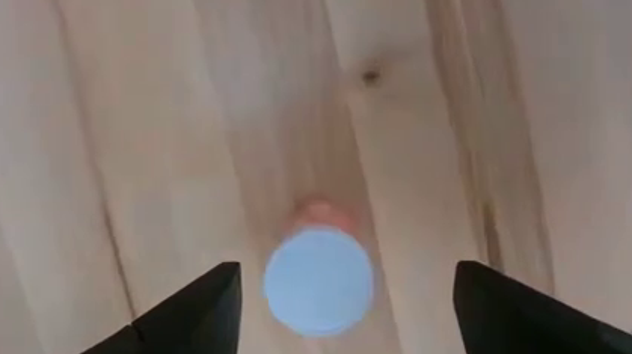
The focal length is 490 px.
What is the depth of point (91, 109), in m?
0.176
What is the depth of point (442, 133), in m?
0.171
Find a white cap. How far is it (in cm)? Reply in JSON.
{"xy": [319, 276], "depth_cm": 12.1}
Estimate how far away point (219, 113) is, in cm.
17.4
